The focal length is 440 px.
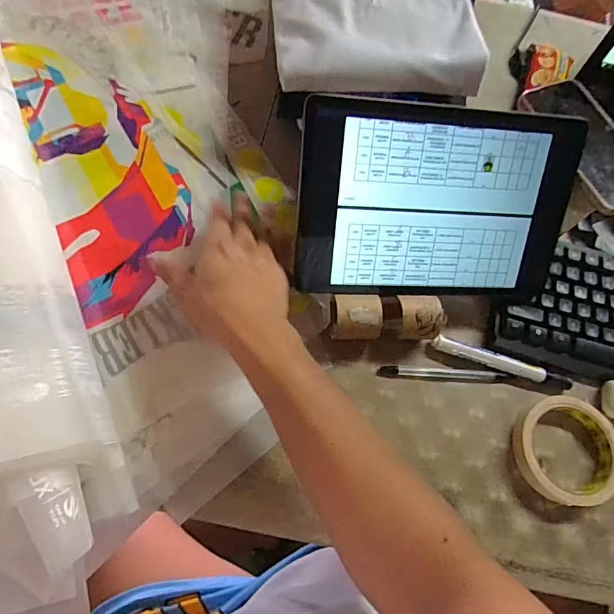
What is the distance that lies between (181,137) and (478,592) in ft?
1.549

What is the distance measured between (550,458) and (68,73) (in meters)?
0.652

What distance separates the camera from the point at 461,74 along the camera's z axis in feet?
1.415

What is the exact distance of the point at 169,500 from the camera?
0.359 meters

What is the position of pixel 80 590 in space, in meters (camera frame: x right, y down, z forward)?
(-0.170, 0.213, 0.328)

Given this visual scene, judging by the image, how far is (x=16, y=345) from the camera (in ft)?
0.981

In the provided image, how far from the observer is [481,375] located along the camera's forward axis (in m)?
0.438

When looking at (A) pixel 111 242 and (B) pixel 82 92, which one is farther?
(B) pixel 82 92

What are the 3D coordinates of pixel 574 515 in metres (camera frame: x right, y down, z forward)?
(0.244, 0.190, 0.399)

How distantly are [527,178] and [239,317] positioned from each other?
28.6 centimetres

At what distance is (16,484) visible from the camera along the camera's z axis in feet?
0.973

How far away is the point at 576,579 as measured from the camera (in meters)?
0.382

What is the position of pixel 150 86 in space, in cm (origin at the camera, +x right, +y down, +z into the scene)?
(-17.9, -25.1, 50.0)

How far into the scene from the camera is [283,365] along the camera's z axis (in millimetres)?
309

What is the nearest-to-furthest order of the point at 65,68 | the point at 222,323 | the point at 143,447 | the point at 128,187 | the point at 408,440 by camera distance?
the point at 222,323
the point at 143,447
the point at 408,440
the point at 128,187
the point at 65,68

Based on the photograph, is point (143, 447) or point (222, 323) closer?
point (222, 323)

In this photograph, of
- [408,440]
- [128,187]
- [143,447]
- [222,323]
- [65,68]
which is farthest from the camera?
[65,68]

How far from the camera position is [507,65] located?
1.980 feet

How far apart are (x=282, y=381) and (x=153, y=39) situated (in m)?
0.472

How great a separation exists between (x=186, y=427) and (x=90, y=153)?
302 millimetres

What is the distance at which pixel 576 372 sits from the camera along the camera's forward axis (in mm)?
442

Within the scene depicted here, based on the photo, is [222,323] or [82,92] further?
[82,92]

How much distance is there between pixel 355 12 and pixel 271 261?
0.286 meters
